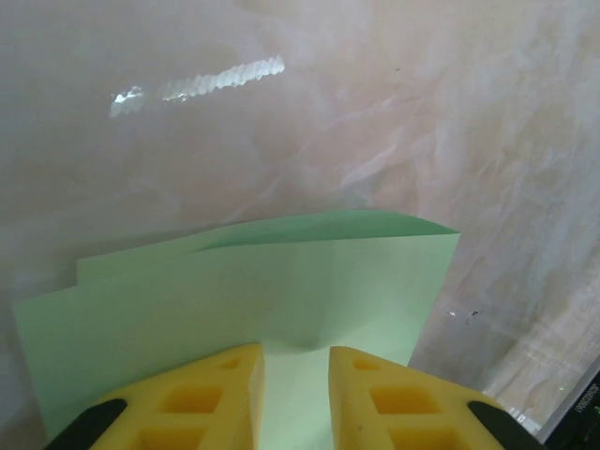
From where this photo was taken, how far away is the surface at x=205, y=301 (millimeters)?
76mm
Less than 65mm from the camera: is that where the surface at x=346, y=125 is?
Nope
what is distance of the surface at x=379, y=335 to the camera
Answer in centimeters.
11.2cm
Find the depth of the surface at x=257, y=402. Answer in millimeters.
83mm
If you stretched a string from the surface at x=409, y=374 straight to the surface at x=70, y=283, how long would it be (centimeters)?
6.6cm
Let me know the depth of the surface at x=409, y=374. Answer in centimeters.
7.4cm
